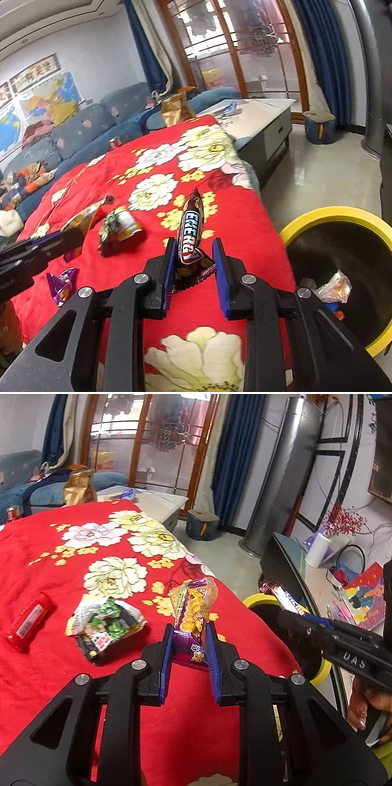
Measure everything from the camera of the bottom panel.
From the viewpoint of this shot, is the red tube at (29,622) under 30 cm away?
Yes
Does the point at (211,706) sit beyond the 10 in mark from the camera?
No
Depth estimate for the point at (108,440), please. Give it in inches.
Around 66.0 in
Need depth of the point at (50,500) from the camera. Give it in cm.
Around 114.6 cm
